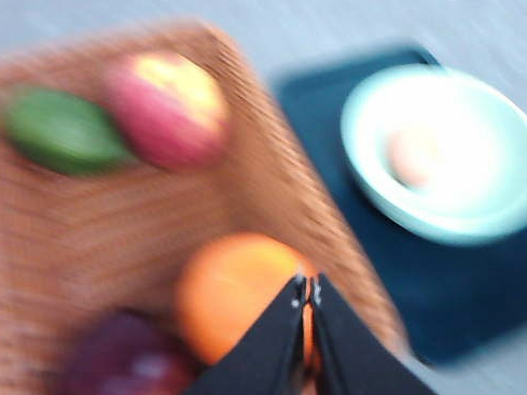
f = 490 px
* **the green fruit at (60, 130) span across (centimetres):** 5.4
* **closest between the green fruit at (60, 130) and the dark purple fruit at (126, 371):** dark purple fruit
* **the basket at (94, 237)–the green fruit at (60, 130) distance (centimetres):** 7.4
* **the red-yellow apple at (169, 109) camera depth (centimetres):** 31.9
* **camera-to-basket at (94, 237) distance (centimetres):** 33.4
